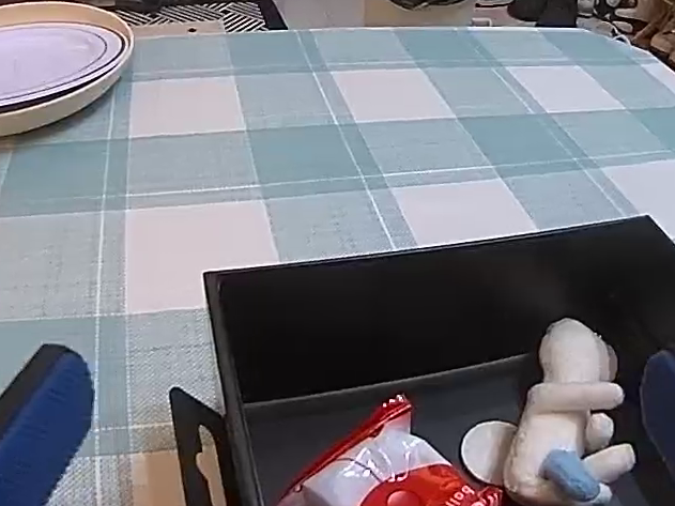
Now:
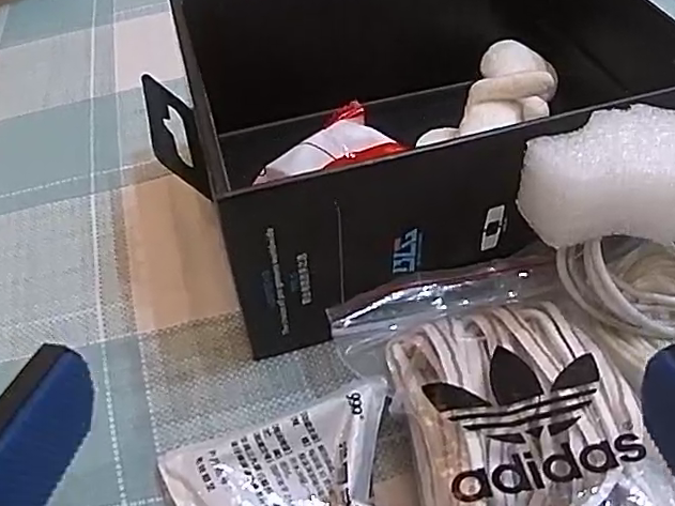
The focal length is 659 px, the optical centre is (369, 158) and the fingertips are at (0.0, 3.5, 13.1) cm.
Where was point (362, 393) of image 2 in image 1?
out of view
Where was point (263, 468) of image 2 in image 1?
out of view
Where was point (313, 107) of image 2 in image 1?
[351, 384]
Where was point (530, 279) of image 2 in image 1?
out of view
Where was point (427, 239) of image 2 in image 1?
out of view
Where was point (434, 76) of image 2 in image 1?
[487, 348]
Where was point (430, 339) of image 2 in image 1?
out of view
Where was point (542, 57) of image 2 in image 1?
[606, 341]
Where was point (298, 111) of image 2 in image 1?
[333, 388]
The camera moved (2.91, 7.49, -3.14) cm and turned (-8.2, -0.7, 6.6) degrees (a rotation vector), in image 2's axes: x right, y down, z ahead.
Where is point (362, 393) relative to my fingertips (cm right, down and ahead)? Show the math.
Same point in image 1: out of view, so can't triangulate
Depth by eye: about 17.0 cm
Right of the camera: about -0.2 cm
Down from the camera: about 6.3 cm
Offset = (right, down, depth) - fingertips = (-0.2, 6.3, 17.0) - (0.0, 3.5, 13.1) = (-0.2, 2.8, 3.9) cm
Is that point where the fingertips would close? no
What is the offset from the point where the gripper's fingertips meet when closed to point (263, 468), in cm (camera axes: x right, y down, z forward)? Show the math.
Same point in image 1: out of view, so can't triangulate
Depth by eye: about 16.1 cm
Right of the camera: about -2.8 cm
Down from the camera: about 8.3 cm
Offset = (right, down, depth) - fingertips = (-2.8, 8.3, 16.1) - (0.0, 3.5, 13.1) = (-2.8, 4.8, 3.0) cm
Is that point where the fingertips would close? no
